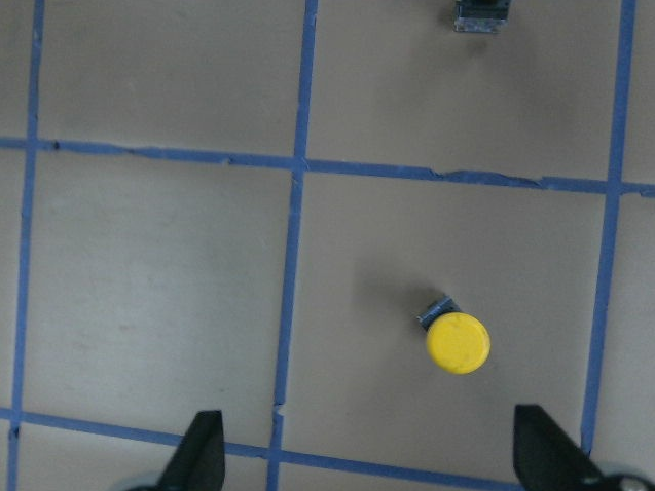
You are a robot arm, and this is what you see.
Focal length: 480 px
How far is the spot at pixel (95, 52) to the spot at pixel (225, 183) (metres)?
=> 0.160
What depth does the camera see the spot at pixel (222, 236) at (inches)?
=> 15.6
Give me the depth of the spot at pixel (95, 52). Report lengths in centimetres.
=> 40.4
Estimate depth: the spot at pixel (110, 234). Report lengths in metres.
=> 0.409
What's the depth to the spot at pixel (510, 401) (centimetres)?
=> 36.8
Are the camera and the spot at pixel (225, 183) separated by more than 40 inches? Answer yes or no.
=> No
